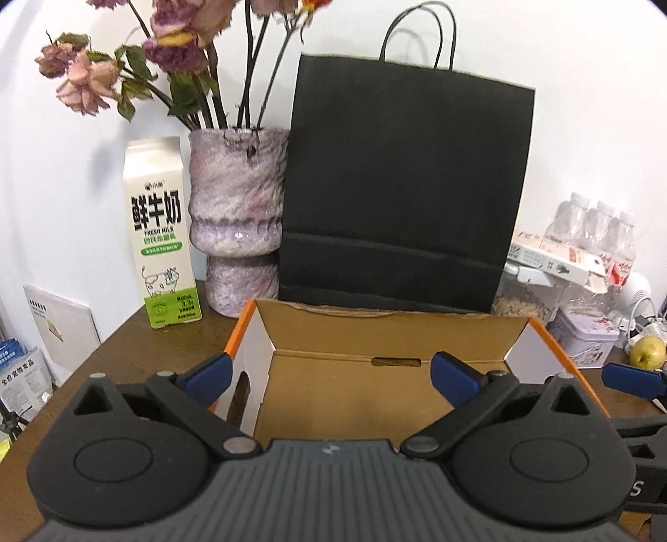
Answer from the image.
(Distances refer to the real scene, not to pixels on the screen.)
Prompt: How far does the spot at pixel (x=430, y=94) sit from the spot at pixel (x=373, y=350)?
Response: 27.8 centimetres

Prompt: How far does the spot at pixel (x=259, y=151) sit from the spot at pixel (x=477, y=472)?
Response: 32.5 centimetres

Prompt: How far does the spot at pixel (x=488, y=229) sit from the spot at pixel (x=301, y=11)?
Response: 27.0 centimetres

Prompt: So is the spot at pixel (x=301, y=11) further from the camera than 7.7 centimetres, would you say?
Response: Yes

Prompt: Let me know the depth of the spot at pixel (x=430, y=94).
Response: 26.0 centimetres

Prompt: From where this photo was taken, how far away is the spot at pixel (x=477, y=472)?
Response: 4.7 centimetres

